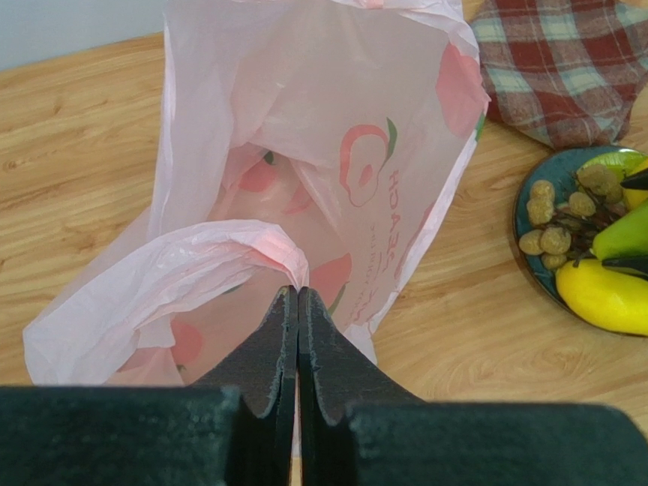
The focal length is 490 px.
Prompt: Say the depth of the elongated yellow fruit @ (626, 303).
A) 21.2 cm B) 43.1 cm C) 10.4 cm D) 87.6 cm
Response: B

Prompt: Distance between the spot at pixel (608, 337) and the spot at pixel (329, 321) please
A) 71.7 cm B) 47.2 cm
Response: B

Prompt: Distance, the elongated yellow fruit @ (626, 303) to the spot at pixel (602, 311)?
Response: 2.0 cm.

Prompt: the depth at the spot at pixel (504, 109)?
A) 28.9 cm B) 54.6 cm C) 103.3 cm
Response: B

Prompt: Tell me how far into the scene the spot at pixel (329, 321) sits, measured from the camera.
A) 3.7 cm B) 11.6 cm C) 6.6 cm
Response: B

Prompt: Quick one: depth of the spot at pixel (608, 337)?
A) 29.4 cm B) 49.0 cm
Response: B

Prompt: Could you estimate how far the spot at pixel (10, 226) is from the camera?
A) 52.2 cm B) 13.3 cm C) 103.6 cm D) 26.3 cm
Response: A

